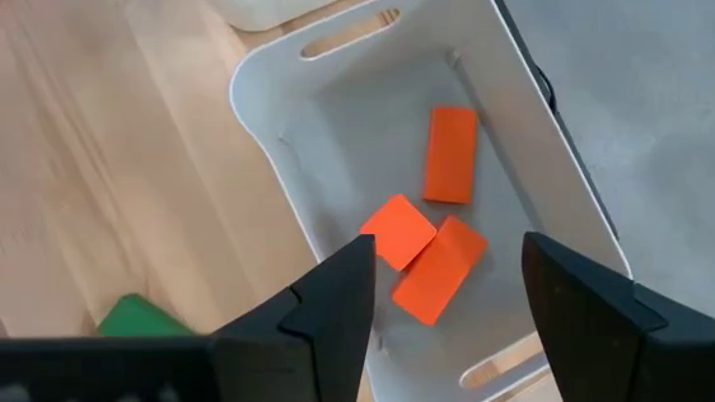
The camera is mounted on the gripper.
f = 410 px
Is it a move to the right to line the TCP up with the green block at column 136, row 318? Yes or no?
no
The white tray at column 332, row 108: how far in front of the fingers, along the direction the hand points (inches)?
~6.9in
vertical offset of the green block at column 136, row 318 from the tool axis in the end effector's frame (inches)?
4.1in down
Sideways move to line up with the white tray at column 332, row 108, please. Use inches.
2.5in left
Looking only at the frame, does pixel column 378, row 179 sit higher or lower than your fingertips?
higher
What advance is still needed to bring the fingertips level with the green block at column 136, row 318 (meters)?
~0.100m
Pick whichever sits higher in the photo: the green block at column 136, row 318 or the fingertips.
the fingertips
